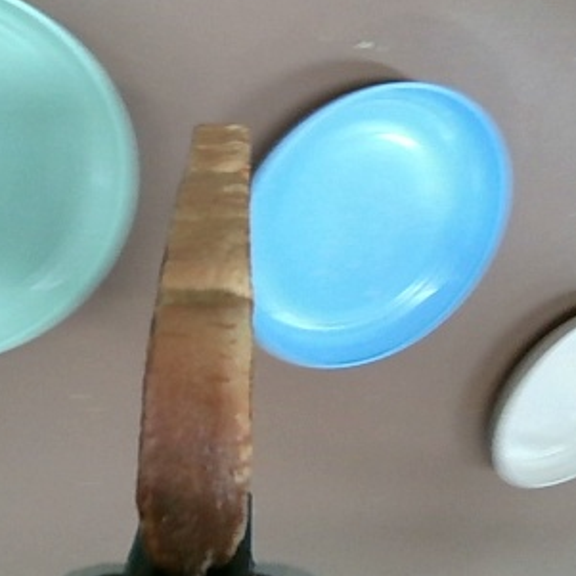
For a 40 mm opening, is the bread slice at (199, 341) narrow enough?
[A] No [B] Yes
[B]
